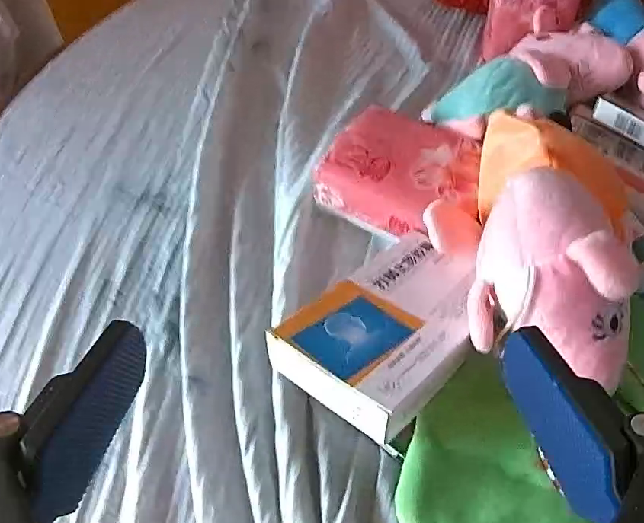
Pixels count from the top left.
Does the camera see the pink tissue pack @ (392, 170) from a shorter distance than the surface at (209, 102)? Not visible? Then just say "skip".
Yes
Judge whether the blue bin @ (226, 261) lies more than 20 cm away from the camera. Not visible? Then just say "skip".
skip
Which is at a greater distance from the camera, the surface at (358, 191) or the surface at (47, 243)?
The surface at (47, 243)
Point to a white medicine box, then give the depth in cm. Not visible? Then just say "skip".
(369, 352), 21.6 cm
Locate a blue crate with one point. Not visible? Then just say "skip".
skip
